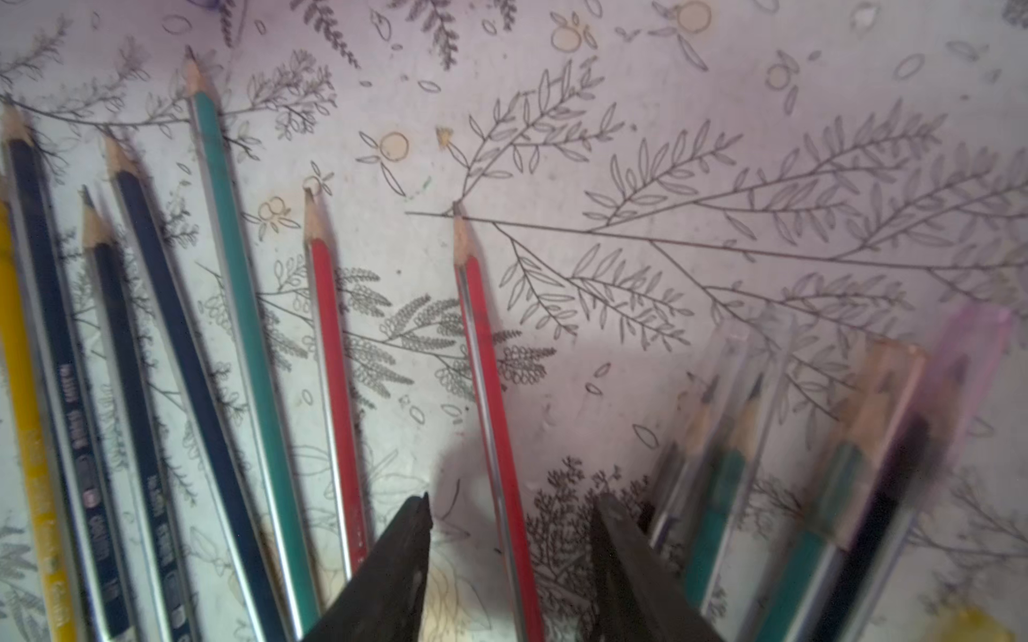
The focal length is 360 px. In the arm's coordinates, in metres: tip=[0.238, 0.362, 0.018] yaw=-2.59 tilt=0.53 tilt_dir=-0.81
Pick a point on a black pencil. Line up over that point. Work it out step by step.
Black pencil: pixel (87, 502)
Going straight down, the gripper lands at: (511, 514)
Gap right in the image ≈ -0.132 m
Gap up in the image ≈ -0.003 m
Image right, in the arm's axes = (cos(yaw), sin(yaw)) = (cos(-2.59), sin(-2.59)) = (-0.852, -0.524)
Image up, in the arm's axes = (-sin(yaw), cos(yaw)) = (0.524, -0.852)
Move = gap right × image right + gap up × image up = -0.132 × (-0.852, -0.524) + (-0.003) × (0.524, -0.852) = (0.111, 0.072) m
Target = tip + move = (0.238, 0.362) + (0.111, 0.072) = (0.349, 0.434) m
Distance to move = √(0.111² + 0.072²) = 0.132 m
Already lined up (within 0.02 m)? 0.132 ≥ 0.02, so no
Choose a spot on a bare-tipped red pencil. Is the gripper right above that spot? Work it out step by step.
Bare-tipped red pencil: pixel (466, 261)
Going straight down, the gripper lands at: (511, 514)
Gap right in the image ≈ -0.013 m
Gap up in the image ≈ 0.066 m
Image right, in the arm's axes = (cos(yaw), sin(yaw)) = (cos(-2.59), sin(-2.59)) = (-0.852, -0.524)
Image up, in the arm's axes = (-sin(yaw), cos(yaw)) = (0.524, -0.852)
Move = gap right × image right + gap up × image up = -0.013 × (-0.852, -0.524) + 0.066 × (0.524, -0.852) = (0.046, -0.049) m
Target = tip + move = (0.238, 0.362) + (0.046, -0.049) = (0.284, 0.313) m
Distance to move = √(0.046² + (-0.049)²) = 0.067 m
Lined up (within 0.02 m)? 0.067 ≥ 0.02, so no
